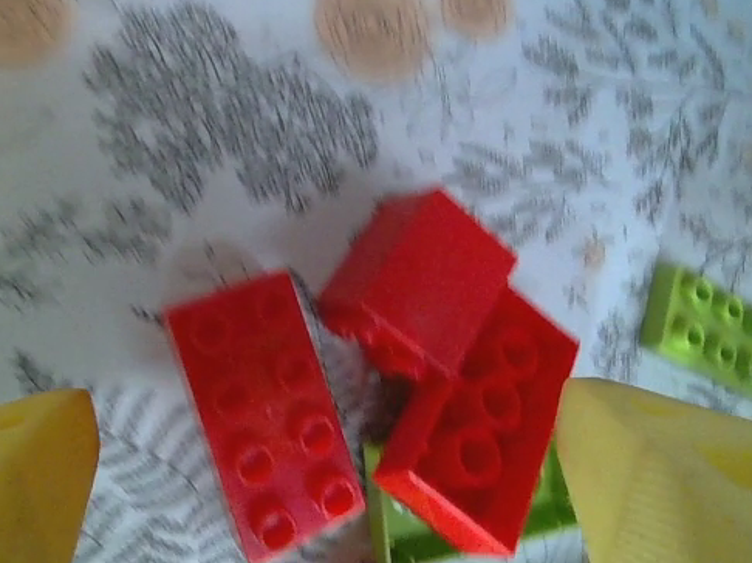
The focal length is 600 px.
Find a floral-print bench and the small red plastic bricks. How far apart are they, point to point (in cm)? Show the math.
Floral-print bench: at (201, 101), depth ~ 17.1 cm
Small red plastic bricks: at (418, 286), depth ~ 15.0 cm
Gap in the image plane ~ 7.6 cm
Depth gap = 17.1 - 15.0 = 2.1 cm
Total distance = sqrt(gap in the image plane**2 + depth gap**2) = sqrt(7.6**2 + 2.1**2) = 7.9 cm
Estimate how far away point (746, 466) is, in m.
0.070
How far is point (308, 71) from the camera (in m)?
0.183
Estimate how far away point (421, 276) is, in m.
0.151
